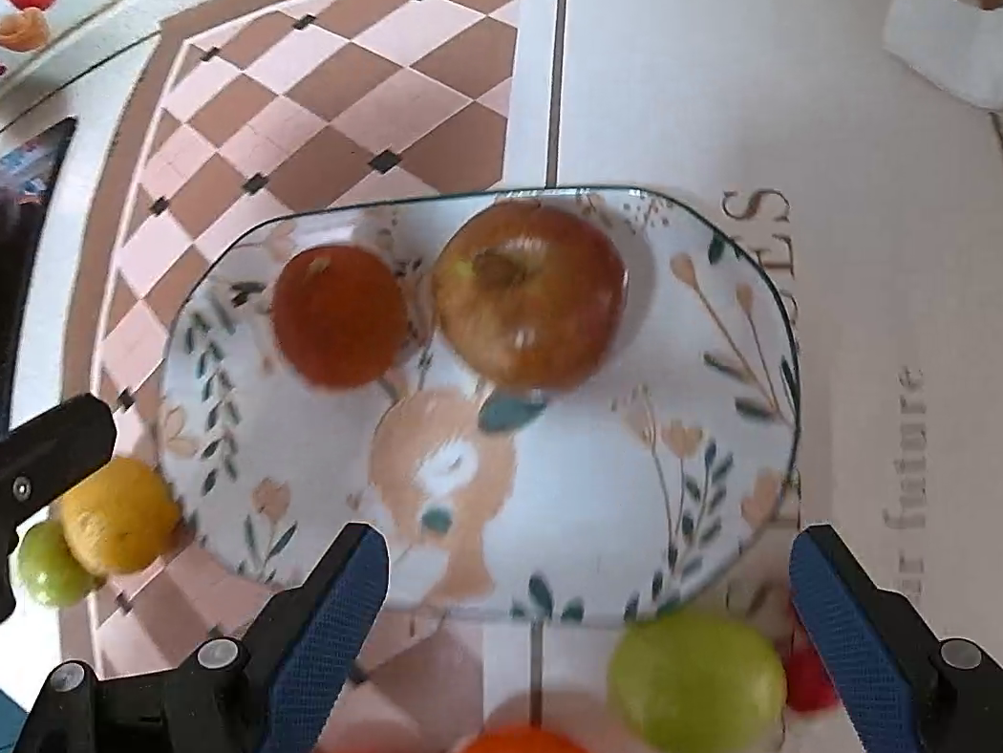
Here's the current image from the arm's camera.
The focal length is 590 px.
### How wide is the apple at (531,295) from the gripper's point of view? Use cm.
approx. 6.1 cm

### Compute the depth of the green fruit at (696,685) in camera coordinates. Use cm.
approx. 16.2 cm

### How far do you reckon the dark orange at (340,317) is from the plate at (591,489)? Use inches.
approx. 4.3 in

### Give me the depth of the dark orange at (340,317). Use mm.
approx. 193 mm

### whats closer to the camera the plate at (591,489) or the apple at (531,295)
the apple

